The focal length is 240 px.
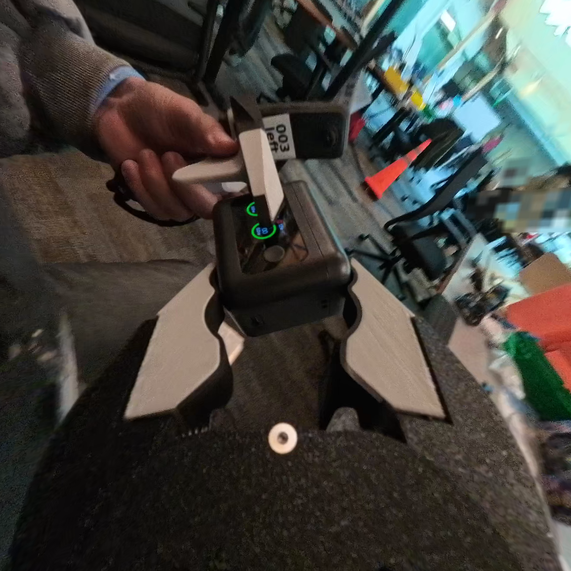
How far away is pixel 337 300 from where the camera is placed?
116mm

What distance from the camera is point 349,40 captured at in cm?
170.9

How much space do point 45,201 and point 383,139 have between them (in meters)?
4.55

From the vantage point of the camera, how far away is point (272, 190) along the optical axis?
122 millimetres

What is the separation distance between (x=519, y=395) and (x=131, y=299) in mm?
1128

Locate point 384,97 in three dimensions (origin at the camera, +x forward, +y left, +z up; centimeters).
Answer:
(455.8, -189.3, 356.8)

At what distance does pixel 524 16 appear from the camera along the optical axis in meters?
4.07

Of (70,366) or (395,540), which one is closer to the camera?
(395,540)

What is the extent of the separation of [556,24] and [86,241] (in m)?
7.13

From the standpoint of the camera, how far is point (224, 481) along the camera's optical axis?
0.148 ft

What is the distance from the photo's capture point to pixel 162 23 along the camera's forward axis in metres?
0.85

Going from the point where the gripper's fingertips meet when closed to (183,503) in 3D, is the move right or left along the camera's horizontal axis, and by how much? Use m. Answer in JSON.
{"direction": "left", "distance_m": 0.017}

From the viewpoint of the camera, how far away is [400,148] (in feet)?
10.82

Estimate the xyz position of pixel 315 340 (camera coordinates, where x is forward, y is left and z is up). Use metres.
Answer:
(1.362, -0.173, -0.315)

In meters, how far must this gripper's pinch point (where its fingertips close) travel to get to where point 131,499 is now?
0.12

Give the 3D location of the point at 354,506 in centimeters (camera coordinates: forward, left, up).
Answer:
(4.2, -1.2, -3.9)

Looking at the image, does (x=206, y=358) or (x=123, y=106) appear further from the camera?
(x=123, y=106)

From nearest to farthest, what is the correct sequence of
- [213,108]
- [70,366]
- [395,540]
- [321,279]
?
1. [395,540]
2. [321,279]
3. [70,366]
4. [213,108]

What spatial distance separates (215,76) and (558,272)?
253.1cm

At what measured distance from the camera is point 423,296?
2.48m

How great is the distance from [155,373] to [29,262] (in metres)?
0.20

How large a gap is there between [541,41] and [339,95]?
15.497ft

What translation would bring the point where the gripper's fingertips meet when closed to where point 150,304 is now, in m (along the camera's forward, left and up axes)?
(0.162, 0.176, -0.040)

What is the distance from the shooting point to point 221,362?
0.240 ft

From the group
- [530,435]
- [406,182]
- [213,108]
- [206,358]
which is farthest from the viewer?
[406,182]

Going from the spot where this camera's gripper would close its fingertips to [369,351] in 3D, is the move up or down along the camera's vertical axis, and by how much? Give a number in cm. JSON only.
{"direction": "down", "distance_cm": 3.6}

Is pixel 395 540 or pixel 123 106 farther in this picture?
pixel 123 106
